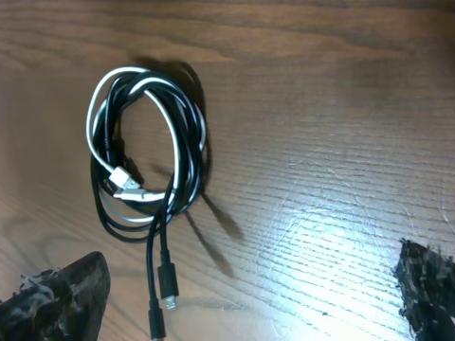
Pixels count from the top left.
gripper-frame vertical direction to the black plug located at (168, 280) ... down
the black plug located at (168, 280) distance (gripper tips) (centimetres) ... 12
